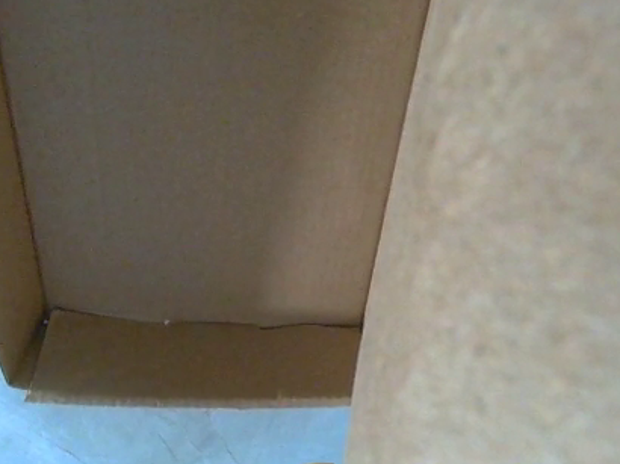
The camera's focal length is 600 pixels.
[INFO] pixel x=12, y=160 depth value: 8.0 inches
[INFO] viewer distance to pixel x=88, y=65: 7.6 inches
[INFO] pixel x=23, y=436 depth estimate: 10.2 inches
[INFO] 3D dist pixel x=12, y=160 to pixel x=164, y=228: 2.2 inches
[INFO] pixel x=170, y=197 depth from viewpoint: 8.7 inches
